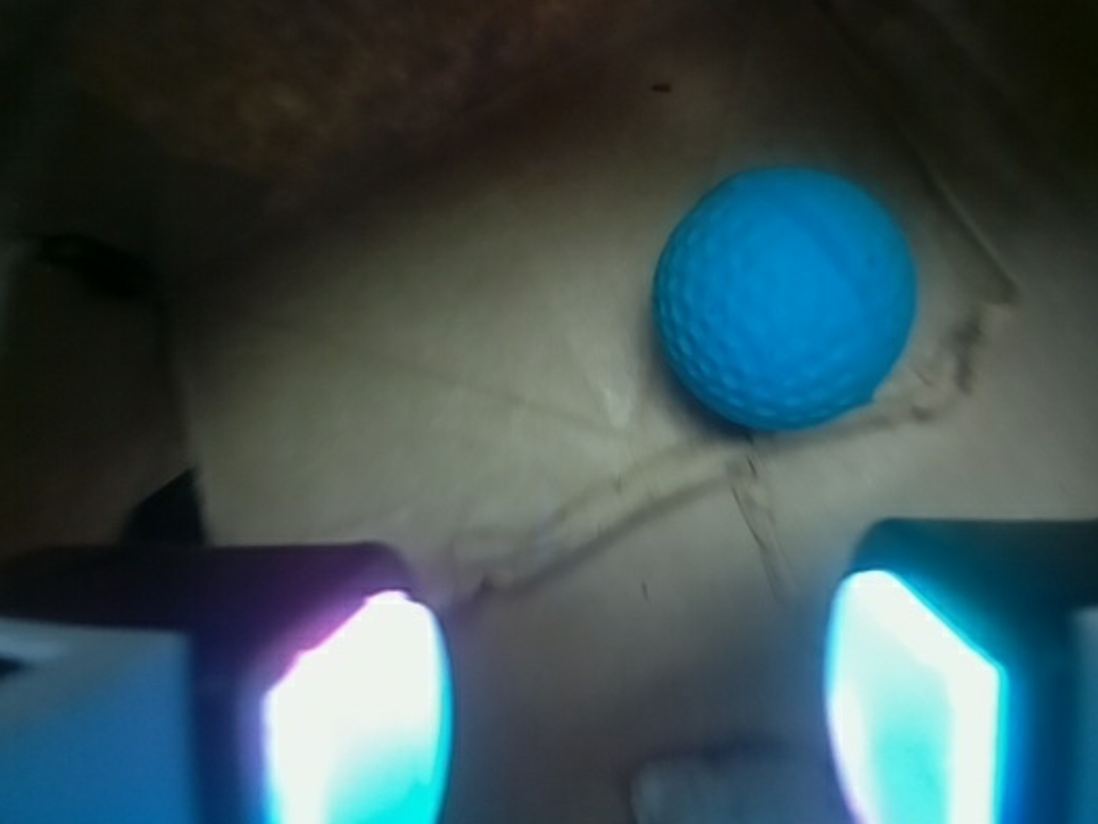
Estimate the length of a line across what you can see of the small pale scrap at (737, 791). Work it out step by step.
Real span ≈ 3.6 cm
Edges: (634, 791), (837, 791)
Span in the image = 837 - 634 = 203 px
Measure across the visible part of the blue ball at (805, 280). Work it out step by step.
Real span ≈ 4.4 cm
Edges: (691, 394), (881, 205)
Span in the image = sqrt((881 - 691)^2 + (394 - 205)^2) = 268 px
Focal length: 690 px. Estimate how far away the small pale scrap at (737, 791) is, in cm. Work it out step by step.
Distance from the camera = focal length * real span / span in the image = 690 * 3.6 / 203 = 12.2 cm
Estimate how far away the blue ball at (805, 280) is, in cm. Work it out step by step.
Distance from the camera = focal length * real span / span in the image = 690 * 4.4 / 268 = 11.3 cm
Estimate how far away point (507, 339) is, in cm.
13.4
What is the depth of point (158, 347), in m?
0.141
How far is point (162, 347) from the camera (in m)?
0.141
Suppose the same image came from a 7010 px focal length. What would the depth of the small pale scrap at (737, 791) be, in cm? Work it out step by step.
Distance from the camera = focal length * real span / span in the image = 7010 * 3.6 / 203 = 124.3 cm
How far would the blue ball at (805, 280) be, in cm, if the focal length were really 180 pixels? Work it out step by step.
Distance from the camera = focal length * real span / span in the image = 180 * 4.4 / 268 = 3.0 cm
